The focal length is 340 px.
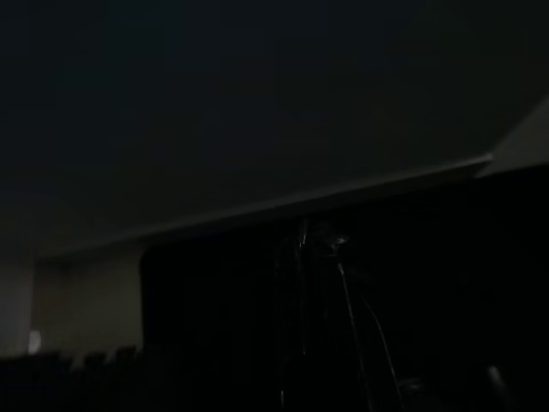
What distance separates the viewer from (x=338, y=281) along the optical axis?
0.10 meters
